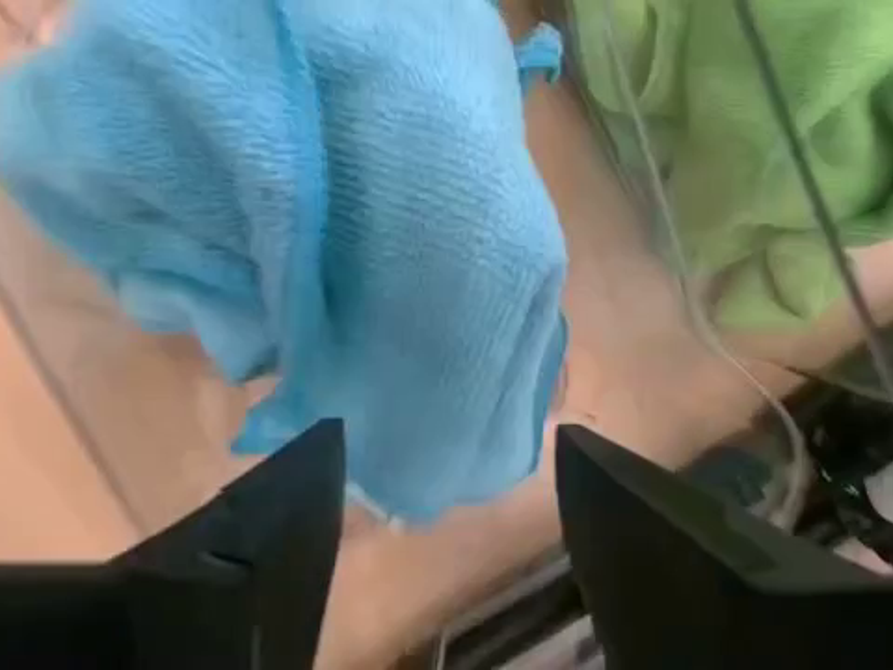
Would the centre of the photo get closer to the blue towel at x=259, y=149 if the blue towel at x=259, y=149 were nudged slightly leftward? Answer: no
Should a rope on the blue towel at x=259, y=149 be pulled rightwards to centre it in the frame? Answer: yes
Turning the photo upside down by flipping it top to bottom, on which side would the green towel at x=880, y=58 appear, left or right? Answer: right
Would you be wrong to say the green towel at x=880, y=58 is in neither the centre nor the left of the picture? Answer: no
